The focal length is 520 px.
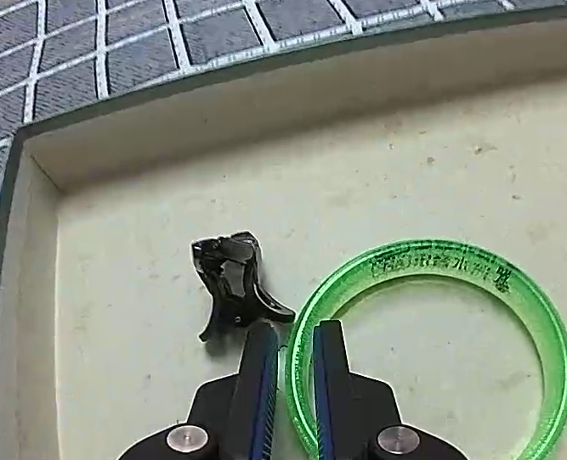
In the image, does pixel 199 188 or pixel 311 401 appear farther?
pixel 199 188

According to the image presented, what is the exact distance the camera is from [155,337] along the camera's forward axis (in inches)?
6.05

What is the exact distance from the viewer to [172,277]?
164 millimetres

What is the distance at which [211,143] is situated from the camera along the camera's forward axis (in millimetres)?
186

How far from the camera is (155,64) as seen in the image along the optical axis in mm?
228

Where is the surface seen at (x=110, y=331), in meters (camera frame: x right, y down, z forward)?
(-0.055, 0.032, 0.157)

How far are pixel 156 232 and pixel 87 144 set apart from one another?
0.135ft

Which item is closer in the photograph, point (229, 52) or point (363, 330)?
point (363, 330)

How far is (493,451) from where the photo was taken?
4.77 inches

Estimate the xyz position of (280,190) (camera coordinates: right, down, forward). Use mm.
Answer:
(-1, -13, 176)

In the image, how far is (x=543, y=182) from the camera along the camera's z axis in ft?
0.54

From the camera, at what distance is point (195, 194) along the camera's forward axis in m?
0.18

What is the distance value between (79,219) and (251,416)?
122 mm

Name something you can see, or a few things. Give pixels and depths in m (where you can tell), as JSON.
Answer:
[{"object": "green bangle", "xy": [471, 296]}, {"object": "beige tray", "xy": [351, 110], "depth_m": 0.185}]

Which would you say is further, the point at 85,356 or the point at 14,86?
the point at 14,86

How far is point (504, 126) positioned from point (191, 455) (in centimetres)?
15.9

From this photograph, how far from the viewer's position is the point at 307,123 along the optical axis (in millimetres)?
186

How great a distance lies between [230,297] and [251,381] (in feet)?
0.14
